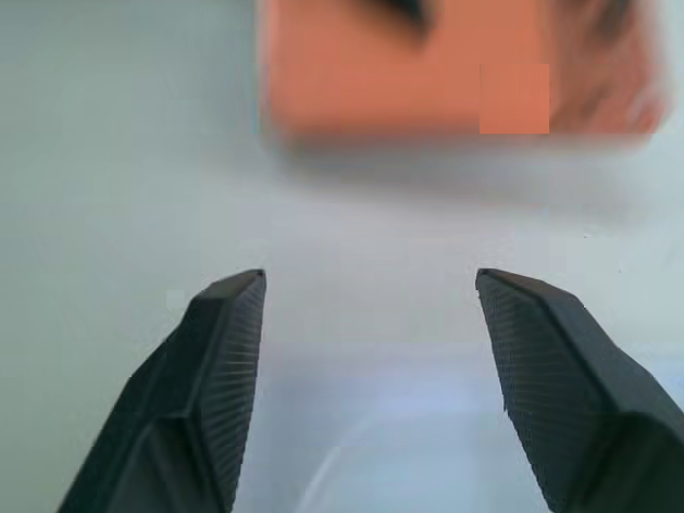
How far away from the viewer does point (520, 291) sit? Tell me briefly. About 79 mm.
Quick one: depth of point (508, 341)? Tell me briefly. 85 mm from the camera.
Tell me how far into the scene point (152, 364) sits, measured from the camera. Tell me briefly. About 63 mm from the camera.
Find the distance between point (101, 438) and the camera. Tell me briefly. Approximately 56 mm.
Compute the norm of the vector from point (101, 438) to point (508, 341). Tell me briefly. Best guess: 71 mm.
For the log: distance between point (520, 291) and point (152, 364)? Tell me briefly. The distance is about 63 mm.
